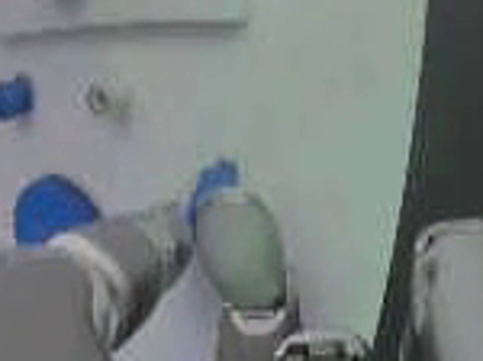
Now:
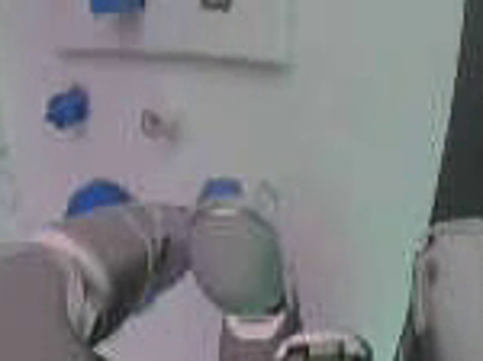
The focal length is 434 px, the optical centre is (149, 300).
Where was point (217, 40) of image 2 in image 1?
[166, 4]
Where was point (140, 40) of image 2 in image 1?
[84, 14]
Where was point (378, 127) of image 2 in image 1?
[345, 83]
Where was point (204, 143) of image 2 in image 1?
[156, 121]
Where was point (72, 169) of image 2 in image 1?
[19, 166]
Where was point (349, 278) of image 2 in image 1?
[321, 255]
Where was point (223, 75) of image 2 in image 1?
[175, 44]
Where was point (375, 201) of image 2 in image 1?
[345, 166]
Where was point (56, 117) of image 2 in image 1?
out of view
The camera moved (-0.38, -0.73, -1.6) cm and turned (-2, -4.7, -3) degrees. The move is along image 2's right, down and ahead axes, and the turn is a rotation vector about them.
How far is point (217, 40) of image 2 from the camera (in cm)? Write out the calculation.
Same point in image 1: (166, 4)
Lens distortion: too large to triangulate
Estimated depth ≈ 13.8 cm
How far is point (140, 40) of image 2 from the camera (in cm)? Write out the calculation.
Same point in image 1: (84, 14)
Lens distortion: too large to triangulate
Estimated depth ≈ 15.5 cm
